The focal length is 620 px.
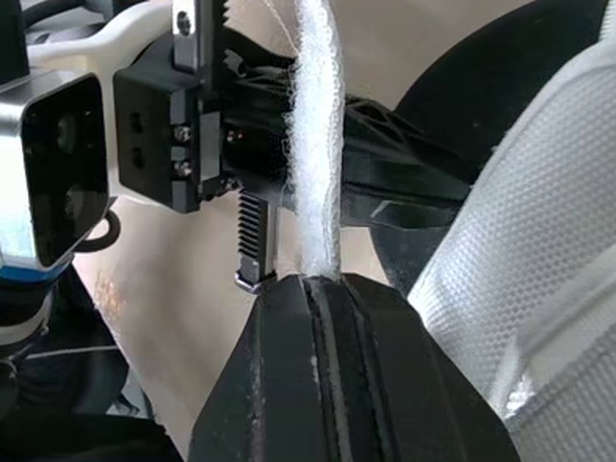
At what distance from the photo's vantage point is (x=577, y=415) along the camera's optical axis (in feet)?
0.291

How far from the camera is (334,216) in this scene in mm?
99

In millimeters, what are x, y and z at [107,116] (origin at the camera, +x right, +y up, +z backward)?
(-57, 32, -170)

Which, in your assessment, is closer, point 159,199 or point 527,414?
point 527,414

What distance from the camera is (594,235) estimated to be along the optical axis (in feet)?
0.355

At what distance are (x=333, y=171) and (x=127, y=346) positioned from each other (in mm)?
332

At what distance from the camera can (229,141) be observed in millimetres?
177

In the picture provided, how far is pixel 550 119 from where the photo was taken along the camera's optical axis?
11.7 centimetres

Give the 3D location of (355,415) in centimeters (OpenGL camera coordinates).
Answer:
(0.5, -1.9, -6.2)

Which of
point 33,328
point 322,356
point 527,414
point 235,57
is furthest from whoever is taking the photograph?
point 33,328

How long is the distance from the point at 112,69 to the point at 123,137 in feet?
0.063

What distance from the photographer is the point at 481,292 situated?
11.3cm

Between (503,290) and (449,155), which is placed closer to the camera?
(503,290)

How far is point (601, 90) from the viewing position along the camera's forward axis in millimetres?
116

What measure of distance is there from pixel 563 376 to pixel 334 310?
0.043m

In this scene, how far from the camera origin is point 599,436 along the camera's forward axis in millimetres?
85

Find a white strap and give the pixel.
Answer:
(309,91)

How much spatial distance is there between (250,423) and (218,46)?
0.416 ft
